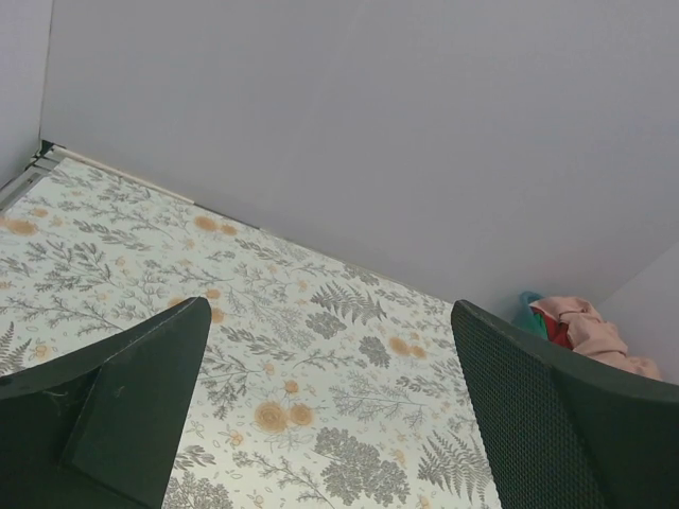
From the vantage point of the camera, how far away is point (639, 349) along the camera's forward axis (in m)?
0.88

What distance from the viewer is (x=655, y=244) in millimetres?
890

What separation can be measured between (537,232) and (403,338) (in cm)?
37.6

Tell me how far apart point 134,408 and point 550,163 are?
0.83 meters

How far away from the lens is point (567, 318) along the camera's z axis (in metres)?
0.82

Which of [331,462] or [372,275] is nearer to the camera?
[331,462]

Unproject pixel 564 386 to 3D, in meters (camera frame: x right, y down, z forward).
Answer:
(0.044, 0.024, 0.078)

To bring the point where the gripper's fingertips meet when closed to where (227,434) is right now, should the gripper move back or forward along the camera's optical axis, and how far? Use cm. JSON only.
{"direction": "forward", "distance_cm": 29.8}

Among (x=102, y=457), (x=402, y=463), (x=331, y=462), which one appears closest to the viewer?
(x=102, y=457)

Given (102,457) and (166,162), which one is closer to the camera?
(102,457)

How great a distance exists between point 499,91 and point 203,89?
0.48 meters

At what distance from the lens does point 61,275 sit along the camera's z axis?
494 millimetres

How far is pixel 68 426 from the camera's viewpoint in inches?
2.83

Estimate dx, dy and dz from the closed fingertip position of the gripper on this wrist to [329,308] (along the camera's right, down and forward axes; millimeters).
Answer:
(-1, 64, 543)

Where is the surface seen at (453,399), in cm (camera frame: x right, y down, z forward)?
(19.7, 22.7, 66.8)

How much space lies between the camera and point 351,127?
0.70 metres

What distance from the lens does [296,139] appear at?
2.307 ft

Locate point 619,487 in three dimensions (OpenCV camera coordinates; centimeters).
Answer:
(4.6, 3.7, 6.6)

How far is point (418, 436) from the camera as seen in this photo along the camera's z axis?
57.4 cm

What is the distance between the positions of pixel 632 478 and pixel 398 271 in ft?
2.72

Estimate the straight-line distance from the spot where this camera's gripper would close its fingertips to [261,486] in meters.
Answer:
0.35

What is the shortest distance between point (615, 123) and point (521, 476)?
826mm

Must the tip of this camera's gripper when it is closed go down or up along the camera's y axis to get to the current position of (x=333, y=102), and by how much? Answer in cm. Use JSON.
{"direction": "up", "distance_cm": 27.0}

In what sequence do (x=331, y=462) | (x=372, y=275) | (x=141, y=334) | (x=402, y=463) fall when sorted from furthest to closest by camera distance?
(x=372, y=275) → (x=402, y=463) → (x=331, y=462) → (x=141, y=334)

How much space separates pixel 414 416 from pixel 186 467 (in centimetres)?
32.9

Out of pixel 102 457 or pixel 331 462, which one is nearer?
pixel 102 457

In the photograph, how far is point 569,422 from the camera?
0.08m
